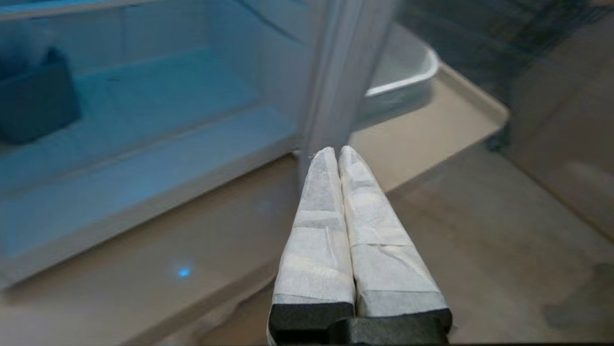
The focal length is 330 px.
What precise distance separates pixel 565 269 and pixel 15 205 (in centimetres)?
208.8

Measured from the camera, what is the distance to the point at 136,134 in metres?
0.403

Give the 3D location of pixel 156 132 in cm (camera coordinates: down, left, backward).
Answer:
(-5.0, 18.6, -41.0)

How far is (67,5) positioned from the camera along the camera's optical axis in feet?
1.018

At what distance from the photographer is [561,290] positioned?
154.5cm

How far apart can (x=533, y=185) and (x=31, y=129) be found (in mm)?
2265

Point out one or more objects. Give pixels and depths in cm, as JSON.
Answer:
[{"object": "white mini fridge", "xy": [135, 141], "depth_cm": 39.7}, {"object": "beige bench", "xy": [425, 137], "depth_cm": 59.1}]

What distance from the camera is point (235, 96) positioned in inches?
18.58

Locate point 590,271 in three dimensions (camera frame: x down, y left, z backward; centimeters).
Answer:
(50.0, -144.2, -165.5)

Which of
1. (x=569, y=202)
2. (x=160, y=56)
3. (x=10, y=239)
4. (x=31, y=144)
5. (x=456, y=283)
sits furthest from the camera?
(x=569, y=202)

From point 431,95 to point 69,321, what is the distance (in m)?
0.679

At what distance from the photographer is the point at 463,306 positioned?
1394 millimetres

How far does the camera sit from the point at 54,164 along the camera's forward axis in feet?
1.175

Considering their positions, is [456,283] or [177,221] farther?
[456,283]

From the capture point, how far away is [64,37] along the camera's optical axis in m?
0.393

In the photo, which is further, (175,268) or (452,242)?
(452,242)

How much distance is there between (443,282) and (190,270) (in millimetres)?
1350

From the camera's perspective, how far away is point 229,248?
0.388 m
